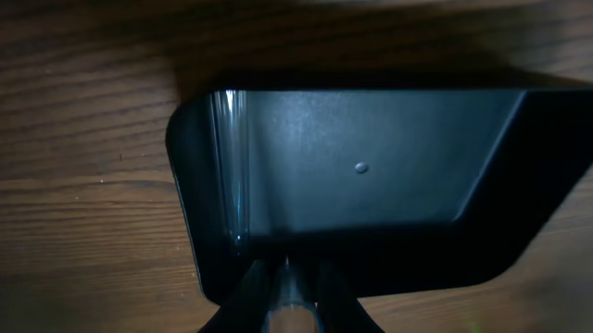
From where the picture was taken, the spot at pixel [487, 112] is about 0.158 metres away.
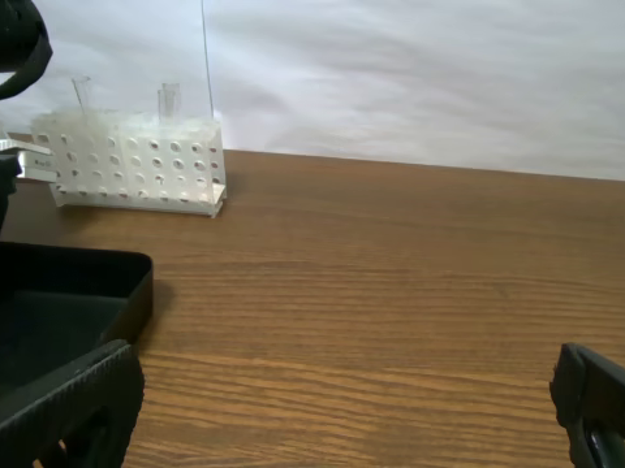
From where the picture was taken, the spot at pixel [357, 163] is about 0.616 metres away.
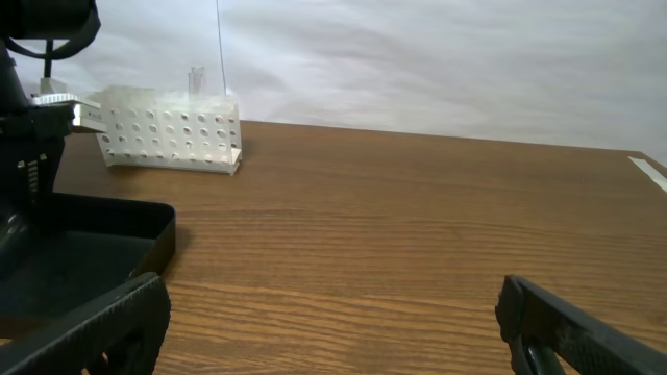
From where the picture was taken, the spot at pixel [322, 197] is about 0.440 metres away.
